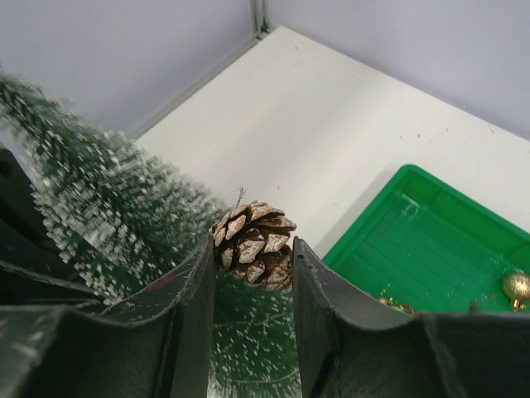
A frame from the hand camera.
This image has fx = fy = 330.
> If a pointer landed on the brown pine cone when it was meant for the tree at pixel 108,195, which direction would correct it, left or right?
left
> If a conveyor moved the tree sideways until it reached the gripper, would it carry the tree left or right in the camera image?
right
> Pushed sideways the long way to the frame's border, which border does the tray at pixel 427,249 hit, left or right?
left
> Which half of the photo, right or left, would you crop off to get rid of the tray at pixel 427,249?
right
